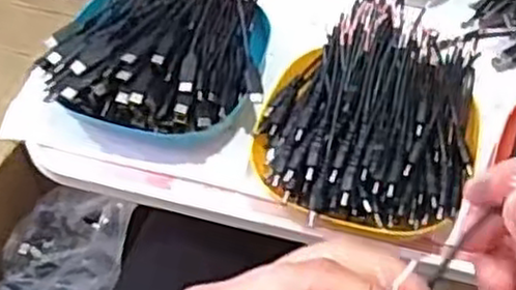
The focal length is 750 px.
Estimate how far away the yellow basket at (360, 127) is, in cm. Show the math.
Edge pixels: (264, 104), (470, 172)
Actual size ≈ 13.9 cm
Size in the image = √((470 - 264)² + (172 - 104)²) = 217 px
Distance = focal length · actual size / size in the image = 750 · 13.9 / 217 = 48.0 cm
